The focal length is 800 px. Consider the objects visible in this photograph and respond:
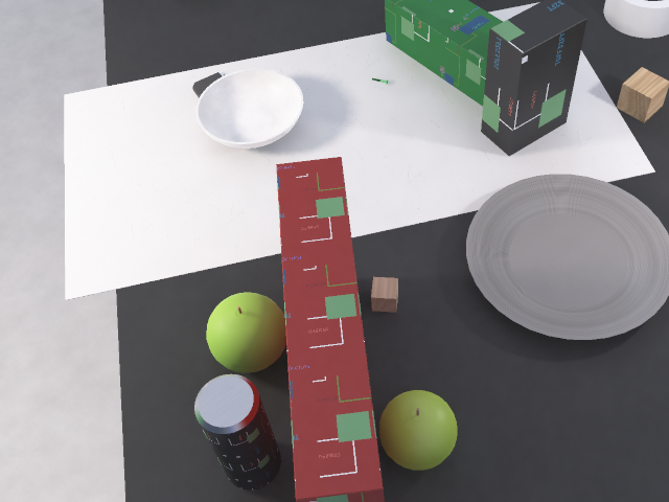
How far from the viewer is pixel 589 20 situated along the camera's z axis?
3.596 ft

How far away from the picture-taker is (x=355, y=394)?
0.577m

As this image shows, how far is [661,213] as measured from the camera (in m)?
0.889

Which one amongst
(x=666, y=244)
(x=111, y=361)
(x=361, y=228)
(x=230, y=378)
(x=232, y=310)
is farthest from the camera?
(x=111, y=361)

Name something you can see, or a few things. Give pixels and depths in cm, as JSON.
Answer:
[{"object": "can", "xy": [238, 431], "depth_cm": 63.9}, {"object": "plate", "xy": [571, 256], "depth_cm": 85.9}, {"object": "cube", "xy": [385, 294], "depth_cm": 82.6}, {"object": "box", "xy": [325, 339], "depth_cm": 60.6}]

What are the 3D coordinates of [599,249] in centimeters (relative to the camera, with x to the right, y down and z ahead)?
(28.8, -0.2, 86.2)

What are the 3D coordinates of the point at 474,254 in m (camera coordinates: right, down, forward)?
(0.150, 0.004, 0.856)

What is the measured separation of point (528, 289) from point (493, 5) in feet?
1.597

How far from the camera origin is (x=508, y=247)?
87.3 centimetres

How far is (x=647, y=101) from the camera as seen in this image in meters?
0.948

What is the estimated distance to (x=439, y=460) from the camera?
707 millimetres

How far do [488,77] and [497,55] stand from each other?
4.0cm

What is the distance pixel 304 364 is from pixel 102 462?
0.999m

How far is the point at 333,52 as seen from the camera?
1097mm

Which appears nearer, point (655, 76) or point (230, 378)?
point (230, 378)

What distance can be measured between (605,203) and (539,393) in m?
0.247

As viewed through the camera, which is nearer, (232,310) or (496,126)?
(232,310)

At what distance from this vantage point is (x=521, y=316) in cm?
80.6
